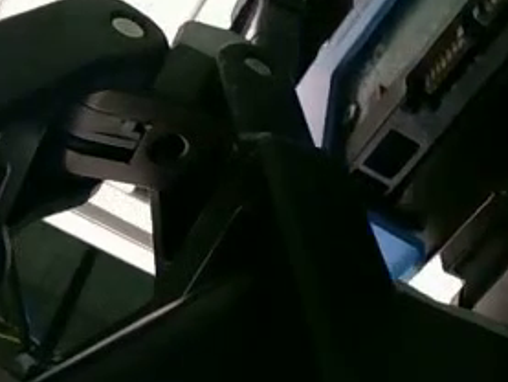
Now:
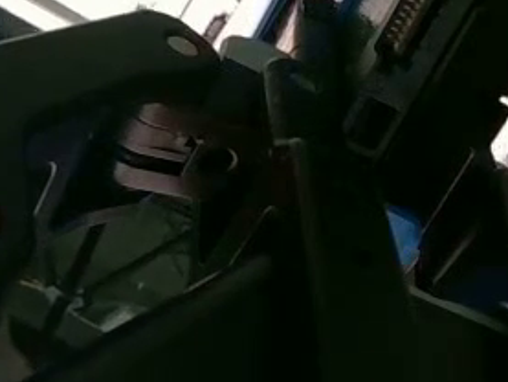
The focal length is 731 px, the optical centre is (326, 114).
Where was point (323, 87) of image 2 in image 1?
moved
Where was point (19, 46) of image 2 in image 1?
on the gripper
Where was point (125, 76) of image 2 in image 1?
on the gripper
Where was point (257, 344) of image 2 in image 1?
on the gripper
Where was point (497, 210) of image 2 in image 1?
on the gripper
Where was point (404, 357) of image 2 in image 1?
on the gripper
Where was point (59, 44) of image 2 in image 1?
on the gripper
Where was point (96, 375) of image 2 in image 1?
on the gripper
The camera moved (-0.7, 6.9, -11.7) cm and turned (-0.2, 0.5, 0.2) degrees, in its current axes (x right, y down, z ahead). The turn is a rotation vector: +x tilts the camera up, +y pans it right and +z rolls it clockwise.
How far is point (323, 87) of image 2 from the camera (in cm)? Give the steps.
Match in image 1: it moved, so can't triangulate
Estimated depth ≈ 12.0 cm
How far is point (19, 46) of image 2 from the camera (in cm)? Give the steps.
Match in image 1: it moves with the camera, so can't triangulate
Estimated depth ≈ 9.3 cm
